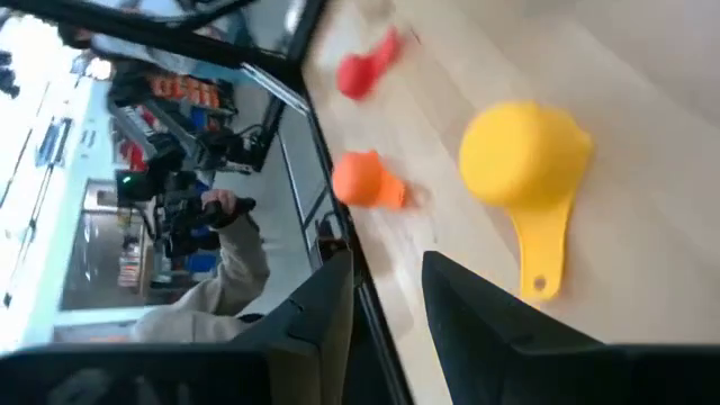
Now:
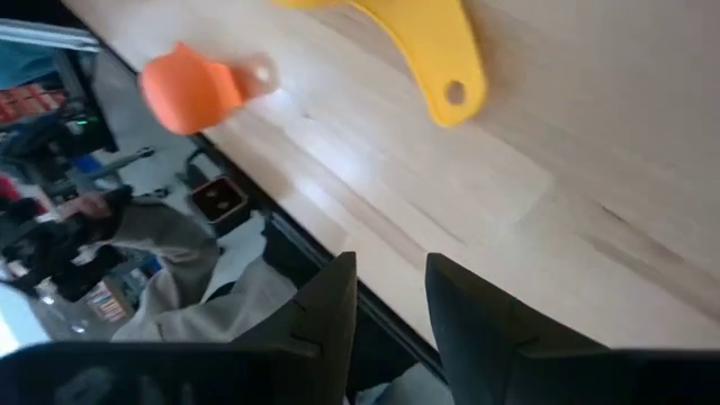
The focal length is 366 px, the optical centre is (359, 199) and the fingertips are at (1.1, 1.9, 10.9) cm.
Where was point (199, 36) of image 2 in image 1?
[389, 155]
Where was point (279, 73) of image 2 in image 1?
[433, 207]
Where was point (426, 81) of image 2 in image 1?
[526, 268]
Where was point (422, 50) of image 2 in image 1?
[531, 250]
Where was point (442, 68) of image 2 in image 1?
[539, 268]
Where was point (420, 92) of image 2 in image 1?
[518, 272]
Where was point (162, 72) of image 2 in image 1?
[357, 163]
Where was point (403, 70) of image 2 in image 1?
[515, 255]
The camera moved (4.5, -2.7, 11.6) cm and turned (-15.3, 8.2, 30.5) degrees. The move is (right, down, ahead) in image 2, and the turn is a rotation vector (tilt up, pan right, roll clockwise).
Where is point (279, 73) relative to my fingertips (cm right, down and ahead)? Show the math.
Match in image 1: (433, 207)
Lens distortion: small
Corrected for the turn = (433, 207) rotated by (15.3, -8.2, -30.5) degrees = (351, 86)
Parallax in x = 351 - 279 = 72 px
Pixels from centre = 351 - 359 = -8 px
Depth = (focal length * move right - pixels from centre * move ahead) / parallax = (366 * 4.5 - (-8) * 11.6) / 72 = (1647 - (-92.8)) / 72 = 1739.8 / 72 = 24.2 cm
Right of the camera = (x - centre x) * depth / focal length = (279 - 359) * 24.2 / 366 = -5.3 cm
Down from the camera = (y - centre y) * depth / focal length = (73 - 199) * 24.2 / 366 = -8.3 cm
Offset = (right, down, depth) - fingertips = (-5.3, -8.3, 24.2) - (1.1, 1.9, 10.9) = (-6.4, -10.2, 13.3) cm
If I closed now, would that point be between the fingertips? no
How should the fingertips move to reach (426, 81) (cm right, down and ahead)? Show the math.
Match in image 1: (526, 268)
Lens distortion: small, but the point shifts too little to triangulate reliably
Depth: about 15.7 cm
Right of the camera = (x - centre x) * depth / focal length = (426 - 359) * 15.7 / 366 = 2.9 cm
Down from the camera = (y - centre y) * depth / focal length = (81 - 199) * 15.7 / 366 = -5.1 cm
Offset = (right, down, depth) - fingertips = (2.9, -5.1, 15.7) - (1.1, 1.9, 10.9) = (1.8, -7.0, 4.8) cm
If I closed now, would that point be between the fingertips? no
